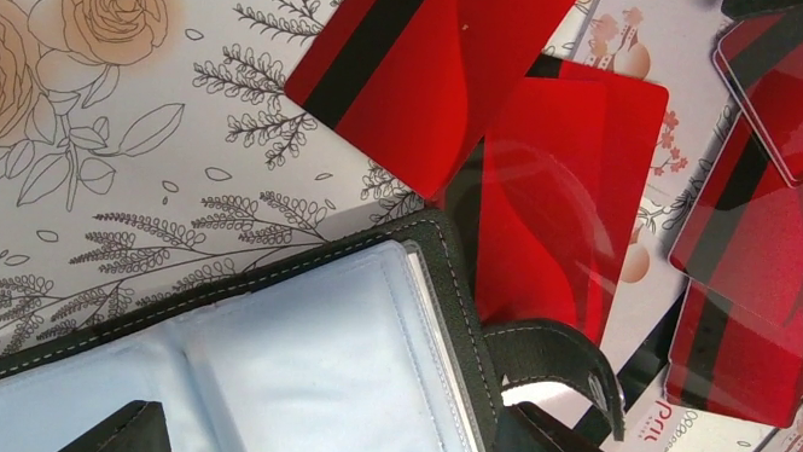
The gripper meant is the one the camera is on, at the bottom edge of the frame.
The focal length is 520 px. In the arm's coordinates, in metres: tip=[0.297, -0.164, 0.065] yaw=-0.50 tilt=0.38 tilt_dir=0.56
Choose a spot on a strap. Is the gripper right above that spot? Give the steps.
Strap: at (541, 351)
Spot straight below the gripper: (302, 353)
Gap right in the image ~ 0.073 m
Gap up in the image ~ -0.006 m
Image right, in the arm's axes = (cos(yaw), sin(yaw)) = (cos(-0.50), sin(-0.50)) = (0.878, -0.479)
Image up, in the arm's axes = (-sin(yaw), cos(yaw)) = (0.479, 0.878)
Move = gap right * image right + gap up * image up = 0.073 * (0.878, -0.479) + (-0.006) * (0.479, 0.878) = (0.061, -0.040) m
New position = tip + move = (0.297, -0.164) + (0.061, -0.040) = (0.358, -0.204) m
Length of the move = sqrt(0.061**2 + (-0.040)**2) = 0.073 m
Lined up (within 0.02 m)? 0.073 >= 0.02, so no
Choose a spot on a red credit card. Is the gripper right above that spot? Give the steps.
Red credit card: at (754, 245)
Spot straight below the gripper: (302, 353)
Gap right in the image ~ 0.153 m
Gap up in the image ~ 0.022 m
Image right, in the arm's axes = (cos(yaw), sin(yaw)) = (cos(-0.50), sin(-0.50)) = (0.878, -0.479)
Image up, in the arm's axes = (-sin(yaw), cos(yaw)) = (0.479, 0.878)
Move = gap right * image right + gap up * image up = 0.153 * (0.878, -0.479) + 0.022 * (0.479, 0.878) = (0.145, -0.054) m
New position = tip + move = (0.297, -0.164) + (0.145, -0.054) = (0.442, -0.218) m
Length of the move = sqrt(0.145**2 + (-0.054)**2) = 0.155 m
Lined up (within 0.02 m)? 0.155 >= 0.02, so no
